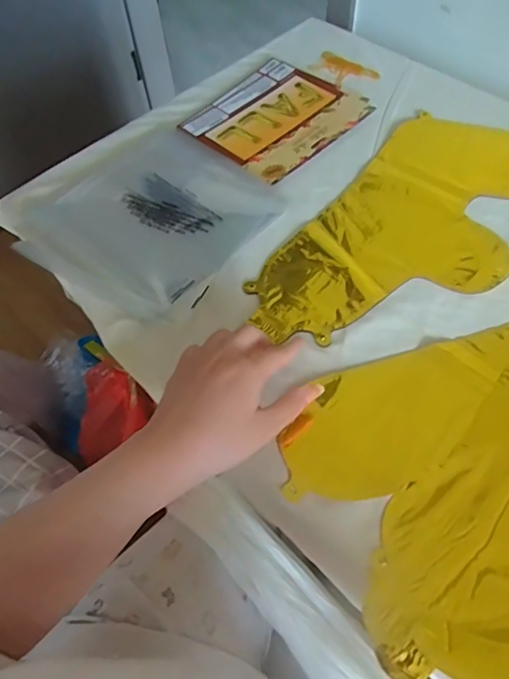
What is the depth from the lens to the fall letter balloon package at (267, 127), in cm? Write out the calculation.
Edge pixels: (179, 128), (379, 76)
Physical size across the line of sight: about 26.4 cm
Apparent size = sqrt((379 - 179)^2 + (128 - 76)^2) = 207 px
Focal length: about 480 px
Distance from the camera = focal length * physical size / apparent size = 480 * 26.4 / 207 = 61.2 cm
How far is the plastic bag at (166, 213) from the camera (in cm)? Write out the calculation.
Edge pixels: (19, 249), (282, 205)
Physical size across the line of sight: about 29.5 cm
Apparent size = sqrt((282 - 19)^2 + (249 - 205)^2) = 267 px
Distance from the camera = focal length * physical size / apparent size = 480 * 29.5 / 267 = 53.0 cm
